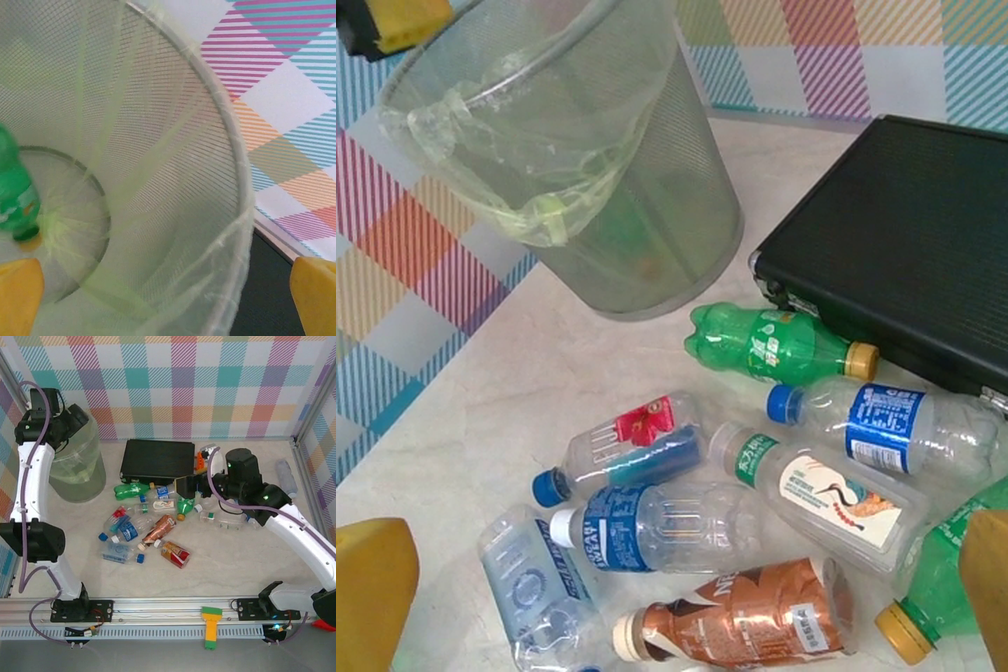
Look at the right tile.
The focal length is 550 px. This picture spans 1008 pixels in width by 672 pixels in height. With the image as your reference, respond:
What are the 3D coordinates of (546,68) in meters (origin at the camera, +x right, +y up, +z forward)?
(-0.083, 0.178, 0.363)

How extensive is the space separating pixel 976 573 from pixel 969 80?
0.57 meters

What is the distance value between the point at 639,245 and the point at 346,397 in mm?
454

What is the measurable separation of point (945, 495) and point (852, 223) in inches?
8.87

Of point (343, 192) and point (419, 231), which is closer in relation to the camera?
point (343, 192)

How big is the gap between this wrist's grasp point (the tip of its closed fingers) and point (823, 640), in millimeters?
266

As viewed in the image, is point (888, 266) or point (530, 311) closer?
point (888, 266)

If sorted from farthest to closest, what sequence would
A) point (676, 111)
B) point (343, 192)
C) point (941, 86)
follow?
point (343, 192) → point (941, 86) → point (676, 111)

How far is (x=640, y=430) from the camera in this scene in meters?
0.44

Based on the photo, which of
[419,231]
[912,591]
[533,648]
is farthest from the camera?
[419,231]

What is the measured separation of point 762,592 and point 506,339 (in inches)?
18.09

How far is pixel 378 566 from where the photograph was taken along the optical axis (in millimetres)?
84

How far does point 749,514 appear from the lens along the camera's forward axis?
1.306ft

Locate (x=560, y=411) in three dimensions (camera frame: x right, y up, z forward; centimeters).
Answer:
(-11.5, -7.9, 56.8)

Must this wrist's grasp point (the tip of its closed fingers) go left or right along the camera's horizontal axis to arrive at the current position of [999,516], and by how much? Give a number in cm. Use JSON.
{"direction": "right", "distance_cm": 4.9}

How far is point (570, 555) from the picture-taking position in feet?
1.47

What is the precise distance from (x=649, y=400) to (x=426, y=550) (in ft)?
0.88

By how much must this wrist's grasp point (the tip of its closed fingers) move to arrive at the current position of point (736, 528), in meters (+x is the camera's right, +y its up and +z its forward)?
(0.041, -0.097, 0.283)

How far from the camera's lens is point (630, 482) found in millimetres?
442

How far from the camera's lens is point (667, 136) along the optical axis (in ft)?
1.49

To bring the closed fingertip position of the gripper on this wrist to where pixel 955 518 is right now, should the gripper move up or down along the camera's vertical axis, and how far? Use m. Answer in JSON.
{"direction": "down", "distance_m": 0.071}

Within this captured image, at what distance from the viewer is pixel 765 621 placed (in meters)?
0.32

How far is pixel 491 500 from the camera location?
0.54 metres

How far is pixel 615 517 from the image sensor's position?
39.8 cm

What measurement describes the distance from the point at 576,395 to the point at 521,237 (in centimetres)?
18.1

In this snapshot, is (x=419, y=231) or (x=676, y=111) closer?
(x=676, y=111)

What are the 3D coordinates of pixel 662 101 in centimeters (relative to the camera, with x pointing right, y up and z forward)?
(-0.7, 18.7, 43.7)
